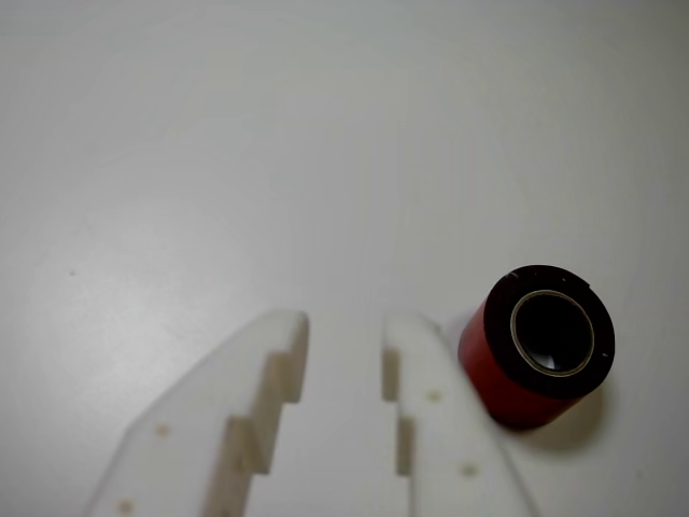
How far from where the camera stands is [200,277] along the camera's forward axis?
24.1 centimetres

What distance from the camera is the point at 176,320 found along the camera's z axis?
230mm

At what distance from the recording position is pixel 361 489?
197 mm

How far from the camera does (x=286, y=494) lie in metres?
0.196
